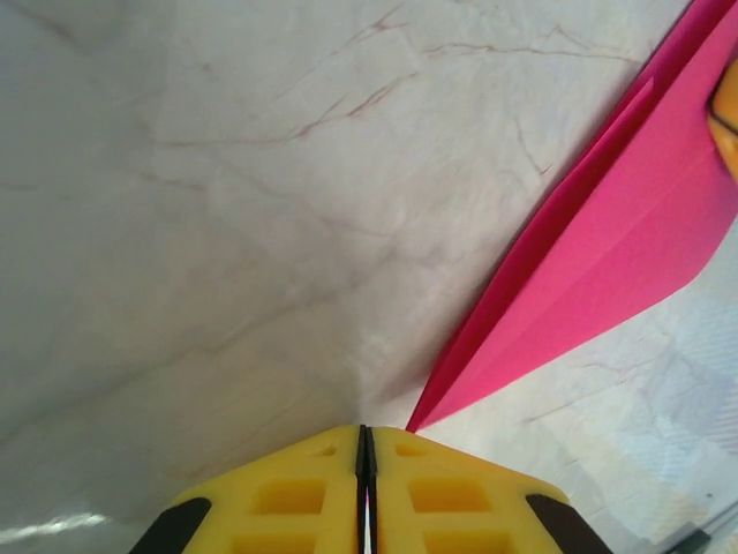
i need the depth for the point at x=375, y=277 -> Roughly 8.2 cm from the viewpoint.
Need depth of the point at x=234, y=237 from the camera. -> 6.4 cm or so.
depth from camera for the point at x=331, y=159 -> 6.8 cm from the camera.
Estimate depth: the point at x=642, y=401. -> Looks like 19.0 cm.
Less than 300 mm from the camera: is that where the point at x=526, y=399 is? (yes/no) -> Yes.
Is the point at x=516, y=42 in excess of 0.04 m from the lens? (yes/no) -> Yes.
